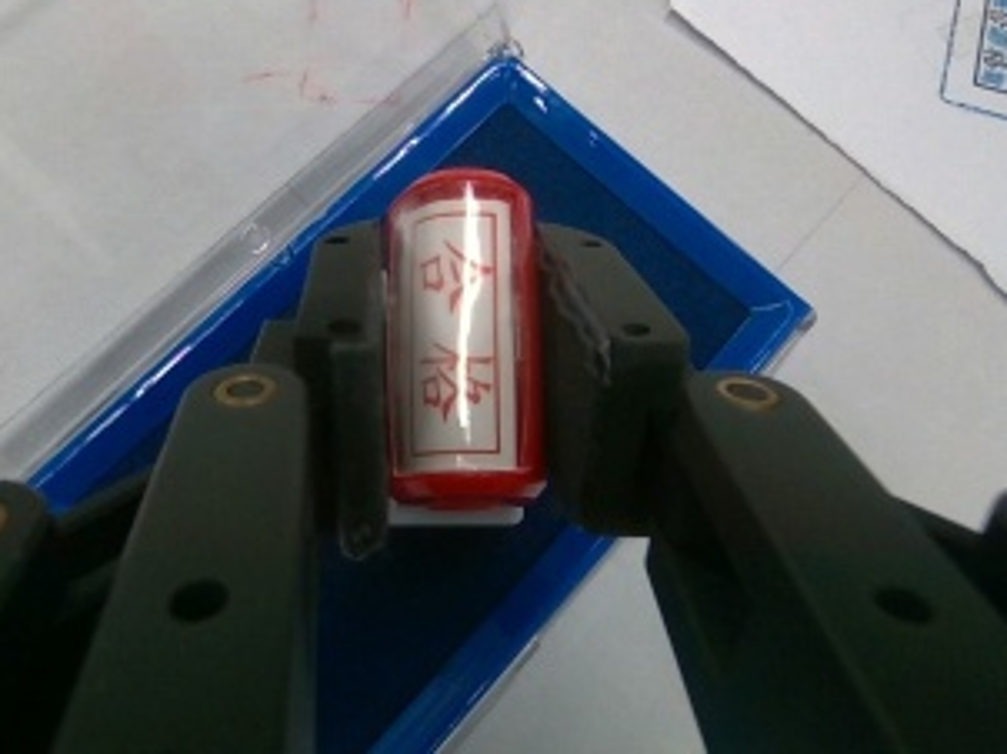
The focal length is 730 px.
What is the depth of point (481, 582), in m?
0.128
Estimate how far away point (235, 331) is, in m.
0.136
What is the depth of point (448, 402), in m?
0.101
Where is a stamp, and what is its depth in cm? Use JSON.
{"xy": [461, 341], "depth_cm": 10.2}
